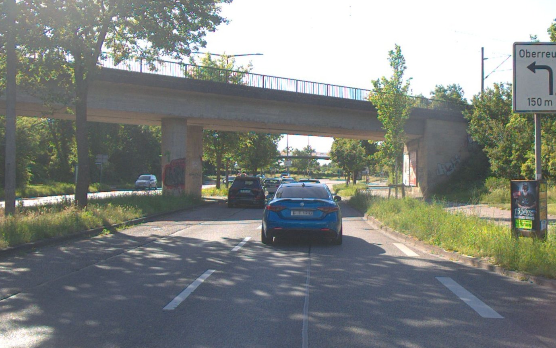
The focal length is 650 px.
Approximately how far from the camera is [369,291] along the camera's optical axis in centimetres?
884

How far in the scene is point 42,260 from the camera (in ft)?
38.4

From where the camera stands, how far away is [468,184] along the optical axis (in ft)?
152

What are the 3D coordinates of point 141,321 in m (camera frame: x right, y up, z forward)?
(-1.41, -1.45, 6.84)

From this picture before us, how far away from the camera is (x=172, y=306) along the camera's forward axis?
301 inches

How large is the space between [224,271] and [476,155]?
119 ft

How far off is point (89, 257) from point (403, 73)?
18.2 m

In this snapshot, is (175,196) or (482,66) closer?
(175,196)

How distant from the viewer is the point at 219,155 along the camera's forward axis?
5675cm

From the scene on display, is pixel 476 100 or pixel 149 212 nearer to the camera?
pixel 149 212

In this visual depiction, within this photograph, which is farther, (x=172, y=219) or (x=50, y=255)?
(x=172, y=219)

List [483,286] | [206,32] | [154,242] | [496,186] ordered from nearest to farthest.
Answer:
[483,286] → [154,242] → [206,32] → [496,186]

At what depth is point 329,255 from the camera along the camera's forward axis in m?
13.0

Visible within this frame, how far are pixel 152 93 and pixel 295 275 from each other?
81.9 feet

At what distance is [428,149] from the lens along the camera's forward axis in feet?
154

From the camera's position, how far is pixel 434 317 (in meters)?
7.25

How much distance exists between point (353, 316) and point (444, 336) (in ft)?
3.65

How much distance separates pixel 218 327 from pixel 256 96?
99.6ft

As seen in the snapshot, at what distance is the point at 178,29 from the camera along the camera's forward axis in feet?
70.9

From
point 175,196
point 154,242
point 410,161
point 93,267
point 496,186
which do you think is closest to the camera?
point 93,267

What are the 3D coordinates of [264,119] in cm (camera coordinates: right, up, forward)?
(-76, 306, 3850)

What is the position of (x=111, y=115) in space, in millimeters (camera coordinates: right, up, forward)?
(-8769, 2960, 35160)

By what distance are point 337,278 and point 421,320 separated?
9.84 ft
